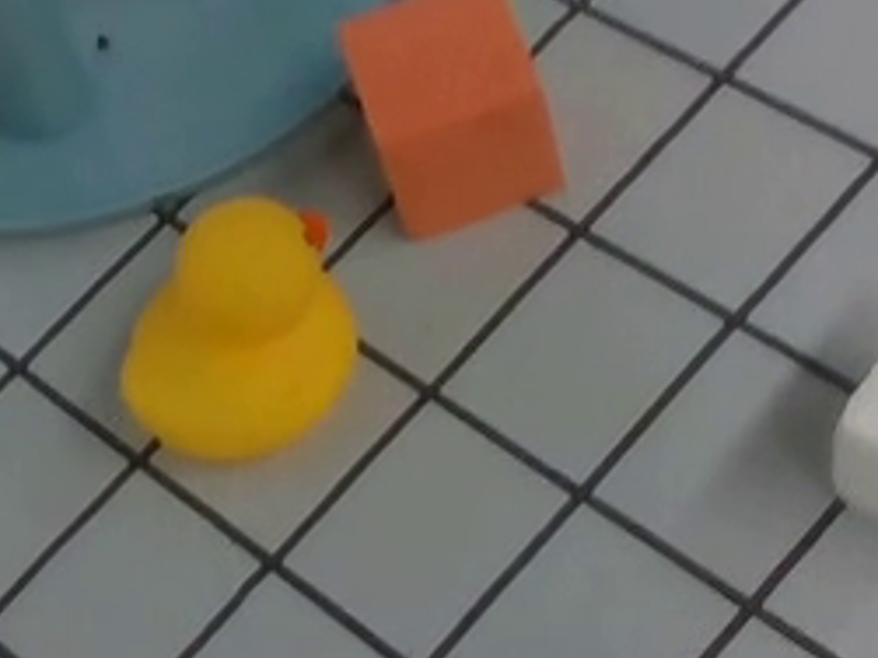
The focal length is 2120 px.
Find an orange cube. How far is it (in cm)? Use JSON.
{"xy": [452, 99], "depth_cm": 44.5}
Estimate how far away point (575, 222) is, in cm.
46.6
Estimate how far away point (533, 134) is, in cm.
45.1
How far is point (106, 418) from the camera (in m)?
0.47
